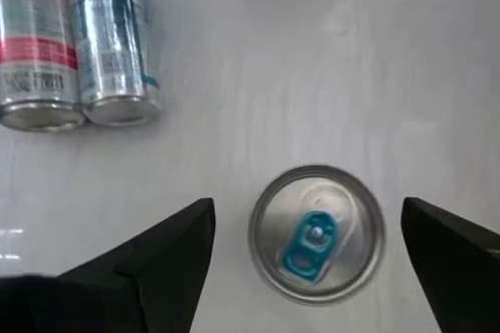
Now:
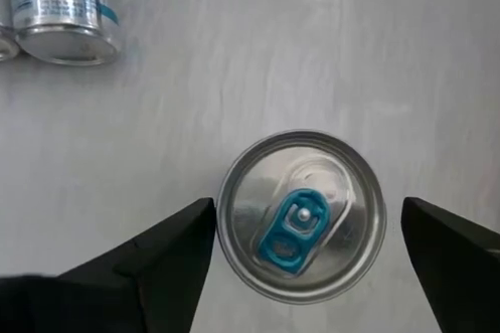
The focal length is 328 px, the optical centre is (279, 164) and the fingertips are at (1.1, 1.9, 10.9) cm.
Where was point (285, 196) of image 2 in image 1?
[300, 218]
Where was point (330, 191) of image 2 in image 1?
[337, 212]
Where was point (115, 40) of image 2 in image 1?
[157, 102]
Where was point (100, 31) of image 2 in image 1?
[145, 97]
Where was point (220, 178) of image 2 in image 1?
[249, 207]
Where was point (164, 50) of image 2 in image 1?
[197, 103]
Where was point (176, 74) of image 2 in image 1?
[208, 123]
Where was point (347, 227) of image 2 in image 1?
[355, 241]
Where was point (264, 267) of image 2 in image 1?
[287, 276]
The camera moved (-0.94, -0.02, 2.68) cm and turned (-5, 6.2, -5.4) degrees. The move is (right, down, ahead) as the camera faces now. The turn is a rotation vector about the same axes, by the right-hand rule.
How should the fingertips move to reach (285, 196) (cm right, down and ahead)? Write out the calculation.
Match in image 1: (300, 218)
Lens distortion: small
With the camera's turn undone = (300, 218) rotated by (5, -6.2, 5.4) degrees = (261, 189)
Parallax in x = 261 - 285 = -24 px
Pixels from centre = 261 - 279 = -18 px
Depth = (focal length · move right - pixels from centre · move ahead) / parallax = (328 · (-0.94) - (-18) · 2.68) / (-24) = (-308.32 - (-48.24)) / (-24) = -260.08 / (-24) = 10.8 cm
Right of the camera = (x - centre x) · depth / focal length = (285 - 279) · 10.8 / 328 = 0.2 cm
Down from the camera = (y - centre y) · depth / focal length = (196 - 164) · 10.8 / 328 = 1.1 cm
Offset = (right, down, depth) - fingertips = (0.2, 1.1, 10.8) - (1.1, 1.9, 10.9) = (-0.9, -0.8, -0.1) cm
Would the fingertips close on that exact spot? yes
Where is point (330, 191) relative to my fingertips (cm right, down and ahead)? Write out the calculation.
Match in image 1: (337, 212)
Lens distortion: small
With the camera's turn undone = (337, 212) rotated by (5, -6.2, 5.4) degrees = (297, 186)
Parallax in x = 297 - 330 = -33 px
Pixels from centre = 297 - 279 = 18 px
Depth = (focal length · move right - pixels from centre · move ahead) / parallax = (328 · (-0.94) - 18 · 2.68) / (-33) = (-308.32 - 48.24) / (-33) = -356.56 / (-33) = 10.8 cm
Right of the camera = (x - centre x) · depth / focal length = (330 - 279) · 10.8 / 328 = 1.7 cm
Down from the camera = (y - centre y) · depth / focal length = (191 - 164) · 10.8 / 328 = 0.9 cm
Offset = (right, down, depth) - fingertips = (1.7, 0.9, 10.8) - (1.1, 1.9, 10.9) = (0.6, -1.0, -0.1) cm
Would the fingertips close on that exact spot? yes
